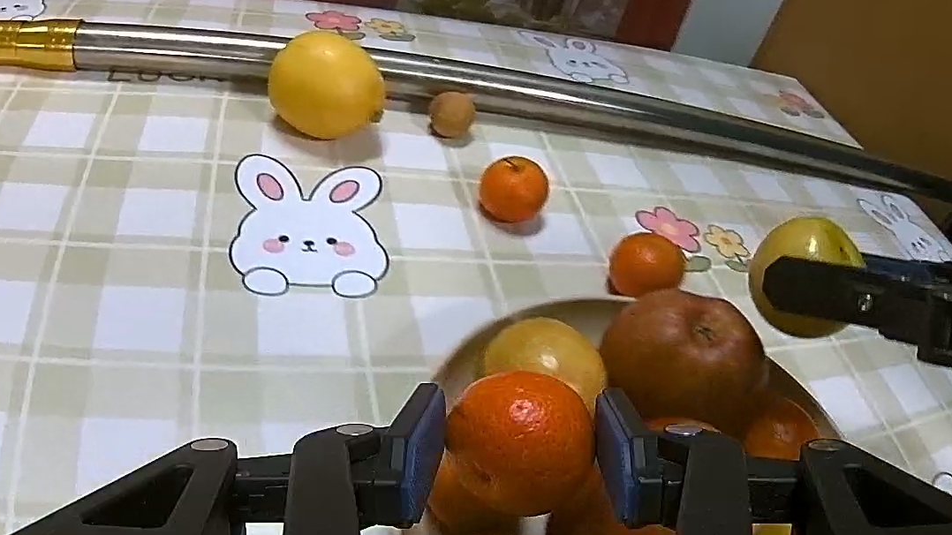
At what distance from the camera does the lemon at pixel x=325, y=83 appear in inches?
12.1 in
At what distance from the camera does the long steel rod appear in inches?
11.7 in
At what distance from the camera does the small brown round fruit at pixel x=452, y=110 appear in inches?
14.3 in
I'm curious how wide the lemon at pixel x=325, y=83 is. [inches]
2.2 in
